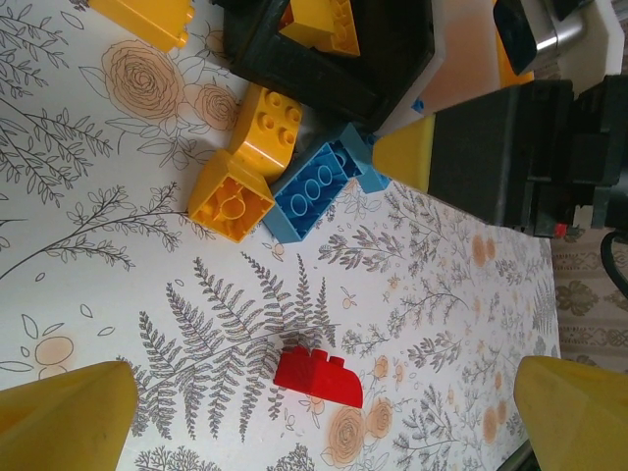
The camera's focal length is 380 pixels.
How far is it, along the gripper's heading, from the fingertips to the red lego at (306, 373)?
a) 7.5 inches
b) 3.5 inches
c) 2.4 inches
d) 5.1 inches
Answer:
b)
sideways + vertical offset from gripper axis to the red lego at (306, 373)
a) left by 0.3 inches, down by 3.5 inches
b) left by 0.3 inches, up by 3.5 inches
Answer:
a)
